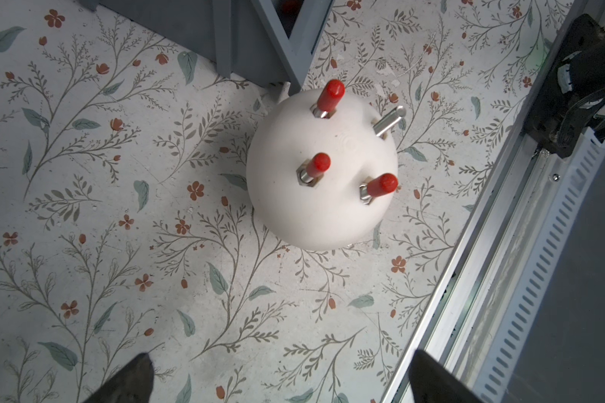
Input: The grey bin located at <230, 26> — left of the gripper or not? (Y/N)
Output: Y.
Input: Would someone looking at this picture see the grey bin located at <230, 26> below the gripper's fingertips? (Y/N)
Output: N.
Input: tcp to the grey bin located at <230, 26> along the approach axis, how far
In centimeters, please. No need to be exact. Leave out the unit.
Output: 18
